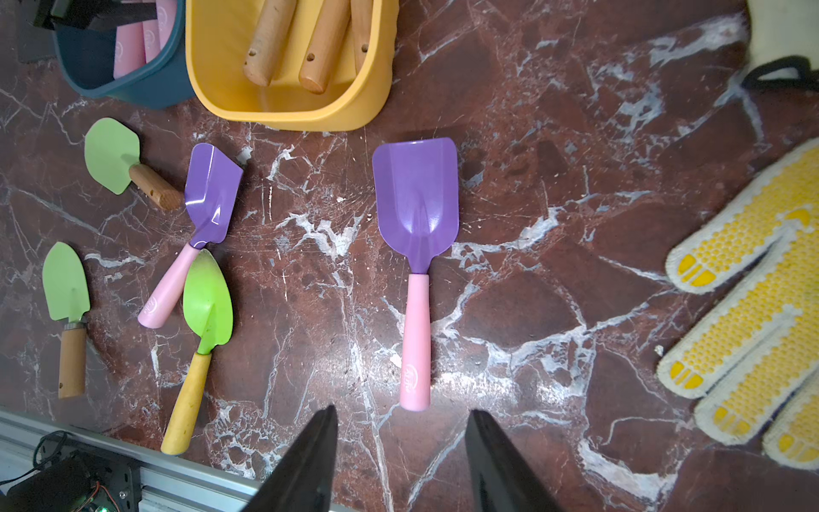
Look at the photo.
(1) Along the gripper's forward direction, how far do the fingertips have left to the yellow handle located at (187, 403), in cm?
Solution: 15.0 cm
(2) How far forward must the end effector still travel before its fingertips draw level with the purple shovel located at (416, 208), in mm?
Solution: 170 mm
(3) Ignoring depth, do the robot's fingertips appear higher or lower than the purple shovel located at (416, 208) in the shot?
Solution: lower
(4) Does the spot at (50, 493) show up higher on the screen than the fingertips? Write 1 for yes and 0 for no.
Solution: 0
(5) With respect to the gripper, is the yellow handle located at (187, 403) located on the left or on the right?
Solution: left
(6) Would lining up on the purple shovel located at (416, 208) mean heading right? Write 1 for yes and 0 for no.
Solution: 1
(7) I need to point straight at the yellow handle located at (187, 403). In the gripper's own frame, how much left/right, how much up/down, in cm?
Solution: left: 23.4 cm / down: 18.6 cm
